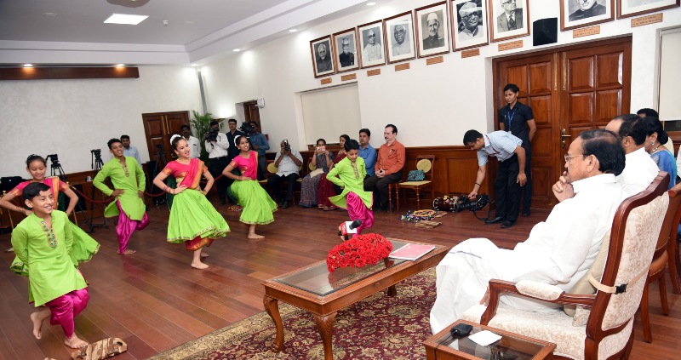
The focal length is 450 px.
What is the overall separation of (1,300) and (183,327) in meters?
2.54

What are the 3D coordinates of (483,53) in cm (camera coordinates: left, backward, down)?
(-195, -606, -172)

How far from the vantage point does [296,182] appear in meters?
8.66

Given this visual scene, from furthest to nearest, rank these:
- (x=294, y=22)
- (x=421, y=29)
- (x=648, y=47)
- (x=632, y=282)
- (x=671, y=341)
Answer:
1. (x=294, y=22)
2. (x=421, y=29)
3. (x=648, y=47)
4. (x=671, y=341)
5. (x=632, y=282)

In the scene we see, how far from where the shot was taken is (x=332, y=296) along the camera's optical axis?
260cm

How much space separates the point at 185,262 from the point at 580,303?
4.55 meters

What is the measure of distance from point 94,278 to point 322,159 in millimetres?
4285

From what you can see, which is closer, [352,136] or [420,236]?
[420,236]

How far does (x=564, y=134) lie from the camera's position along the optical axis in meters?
5.79

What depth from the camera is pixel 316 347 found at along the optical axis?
9.82 ft

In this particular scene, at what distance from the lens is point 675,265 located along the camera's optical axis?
11.0 ft

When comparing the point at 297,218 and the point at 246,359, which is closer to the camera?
the point at 246,359

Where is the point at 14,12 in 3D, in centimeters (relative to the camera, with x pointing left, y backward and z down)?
(502, -686, -258)

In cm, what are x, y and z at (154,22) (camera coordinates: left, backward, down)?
(344, -827, -292)

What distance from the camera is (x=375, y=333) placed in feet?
10.1

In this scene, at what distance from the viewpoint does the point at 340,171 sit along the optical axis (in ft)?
17.9

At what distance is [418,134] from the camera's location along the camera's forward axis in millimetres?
7059

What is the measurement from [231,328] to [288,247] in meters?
2.19

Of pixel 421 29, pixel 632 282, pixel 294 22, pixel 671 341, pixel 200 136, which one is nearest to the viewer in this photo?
pixel 632 282

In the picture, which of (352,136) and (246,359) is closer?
(246,359)

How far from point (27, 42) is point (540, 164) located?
9.53m

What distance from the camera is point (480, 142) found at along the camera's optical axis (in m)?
5.23

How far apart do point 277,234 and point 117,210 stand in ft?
7.21
